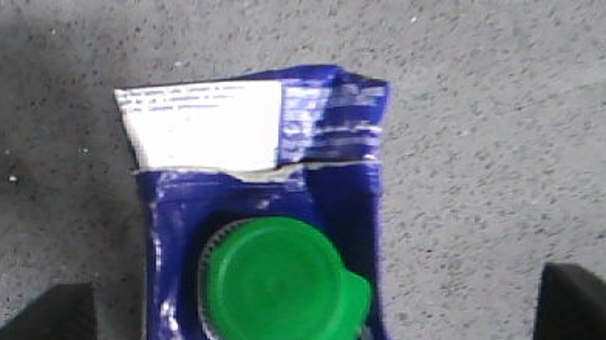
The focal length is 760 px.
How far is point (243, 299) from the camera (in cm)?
17.0
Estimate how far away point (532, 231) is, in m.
0.391
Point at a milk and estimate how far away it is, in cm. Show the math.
Position in the image: (263, 241)
Edges: (145, 253), (379, 235)
Apparent size = √((379 − 145)² + (253 − 235)²) = 235 px
Actual size ≈ 5.4 cm
Distance = focal length × actual size ÷ apparent size = 760 × 5.4 ÷ 235 = 17.5 cm
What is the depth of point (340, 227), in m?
0.180
